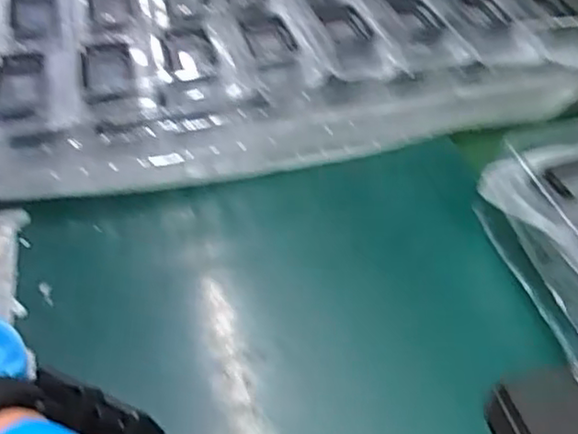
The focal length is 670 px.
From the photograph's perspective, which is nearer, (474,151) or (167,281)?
(167,281)

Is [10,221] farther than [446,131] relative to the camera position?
No

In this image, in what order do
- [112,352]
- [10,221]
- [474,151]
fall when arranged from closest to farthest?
[112,352], [10,221], [474,151]

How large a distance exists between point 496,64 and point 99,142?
0.31 m

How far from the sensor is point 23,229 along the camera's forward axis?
0.49 meters

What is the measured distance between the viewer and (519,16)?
1.790ft

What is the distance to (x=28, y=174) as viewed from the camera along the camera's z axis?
18.45 inches

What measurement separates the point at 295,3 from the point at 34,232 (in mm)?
271

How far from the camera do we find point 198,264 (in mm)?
478

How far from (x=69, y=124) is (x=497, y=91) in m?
0.34

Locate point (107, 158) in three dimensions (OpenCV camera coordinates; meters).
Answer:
(-0.126, -0.040, 0.482)

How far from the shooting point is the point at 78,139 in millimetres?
469

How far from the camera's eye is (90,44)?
52.0 centimetres

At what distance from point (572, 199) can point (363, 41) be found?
0.677 ft

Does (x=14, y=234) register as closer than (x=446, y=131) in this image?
Yes

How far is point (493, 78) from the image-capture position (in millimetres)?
539

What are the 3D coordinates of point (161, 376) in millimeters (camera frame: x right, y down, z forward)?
(-84, 105, 446)

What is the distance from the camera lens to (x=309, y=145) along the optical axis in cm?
52.7

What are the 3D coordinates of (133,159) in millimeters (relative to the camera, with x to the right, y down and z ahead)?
(-109, -40, 488)

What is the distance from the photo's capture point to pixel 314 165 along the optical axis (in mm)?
528

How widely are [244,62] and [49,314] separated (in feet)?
0.72

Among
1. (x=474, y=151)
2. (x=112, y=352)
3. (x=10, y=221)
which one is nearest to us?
(x=112, y=352)

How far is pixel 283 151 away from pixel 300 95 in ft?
0.15
